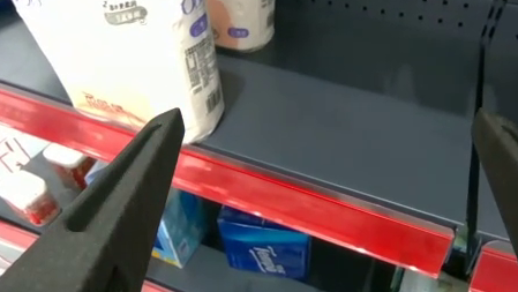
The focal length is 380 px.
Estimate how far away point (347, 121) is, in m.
0.351
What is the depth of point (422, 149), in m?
0.328
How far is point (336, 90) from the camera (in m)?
0.382
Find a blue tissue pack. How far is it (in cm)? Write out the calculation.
Pixel: (268, 249)
Edge pixels: (220, 234), (307, 262)
Size in pixels = sqrt((307 - 220)^2 + (262 - 234)^2) = 91 px
True size: about 13.8 cm
Depth = focal length * true size / size in pixels = 380 * 13.8 / 91 = 57.6 cm
